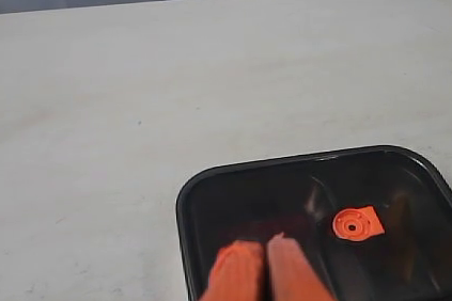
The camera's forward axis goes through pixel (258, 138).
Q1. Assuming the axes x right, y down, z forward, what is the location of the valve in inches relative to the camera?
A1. (3.0, 2.6, 16.0)

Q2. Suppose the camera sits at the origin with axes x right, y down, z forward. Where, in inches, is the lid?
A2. (5.4, 3.0, 17.7)

